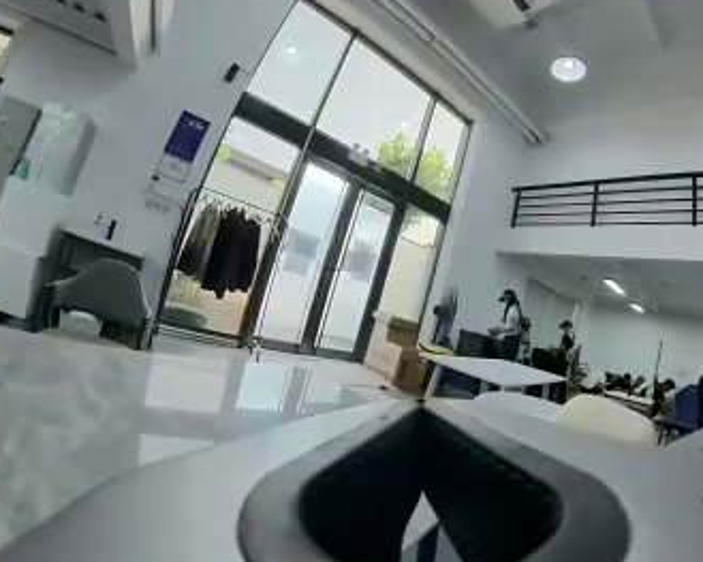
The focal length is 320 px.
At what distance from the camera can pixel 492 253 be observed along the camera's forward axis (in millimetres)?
5058

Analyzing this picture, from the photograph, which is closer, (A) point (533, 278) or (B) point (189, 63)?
(B) point (189, 63)

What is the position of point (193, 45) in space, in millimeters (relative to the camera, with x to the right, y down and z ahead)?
(-1730, -2324, 2762)

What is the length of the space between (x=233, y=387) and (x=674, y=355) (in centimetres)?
816.8

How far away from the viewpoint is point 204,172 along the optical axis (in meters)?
3.055

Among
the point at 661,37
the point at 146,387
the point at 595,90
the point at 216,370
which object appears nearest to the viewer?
the point at 146,387

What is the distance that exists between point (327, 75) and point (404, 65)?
51.52 inches

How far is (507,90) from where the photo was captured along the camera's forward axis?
4.634 m

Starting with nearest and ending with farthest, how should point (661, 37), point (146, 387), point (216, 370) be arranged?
1. point (146, 387)
2. point (216, 370)
3. point (661, 37)

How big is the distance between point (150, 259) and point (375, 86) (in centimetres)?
358.8

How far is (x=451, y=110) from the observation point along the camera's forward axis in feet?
15.636

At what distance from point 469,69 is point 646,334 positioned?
6725 millimetres

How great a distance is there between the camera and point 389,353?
394.2 cm

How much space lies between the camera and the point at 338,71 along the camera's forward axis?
382.1 cm

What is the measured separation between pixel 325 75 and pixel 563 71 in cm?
347.3

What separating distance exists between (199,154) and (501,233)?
15.164ft

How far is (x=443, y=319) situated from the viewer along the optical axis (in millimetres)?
4426

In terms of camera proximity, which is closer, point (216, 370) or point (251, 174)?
point (216, 370)

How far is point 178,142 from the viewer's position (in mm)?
2885

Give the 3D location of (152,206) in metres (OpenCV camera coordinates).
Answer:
(-1.888, -0.656, 2.868)

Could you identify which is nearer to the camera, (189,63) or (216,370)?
(216,370)

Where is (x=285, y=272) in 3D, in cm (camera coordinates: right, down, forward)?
(-79.0, -9.6, 390.4)

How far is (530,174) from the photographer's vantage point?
5019mm
